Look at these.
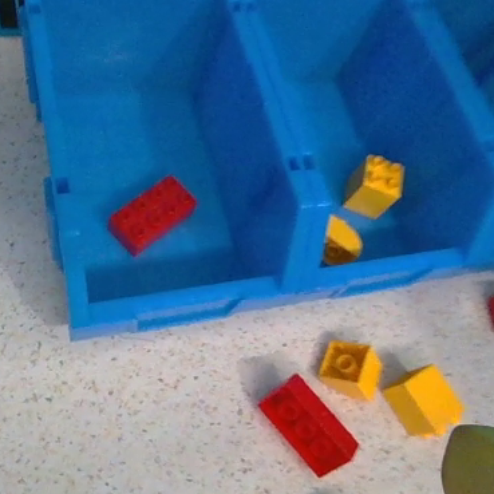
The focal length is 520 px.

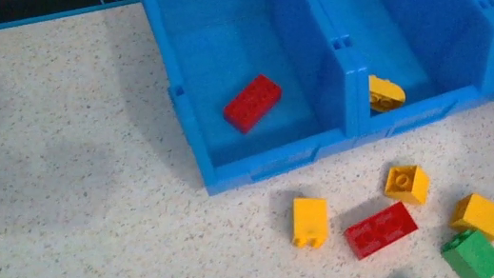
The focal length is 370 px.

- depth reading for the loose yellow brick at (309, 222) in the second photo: 34.7 cm.
